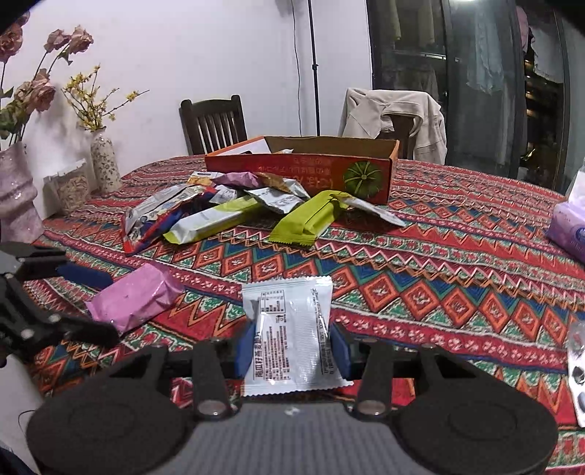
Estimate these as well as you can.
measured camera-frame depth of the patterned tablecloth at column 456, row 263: 0.241 m
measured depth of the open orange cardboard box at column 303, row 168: 0.389 m
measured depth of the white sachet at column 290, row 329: 0.135 m
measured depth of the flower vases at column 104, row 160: 0.557 m
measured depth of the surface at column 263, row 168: 0.414 m
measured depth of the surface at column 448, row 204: 0.372 m
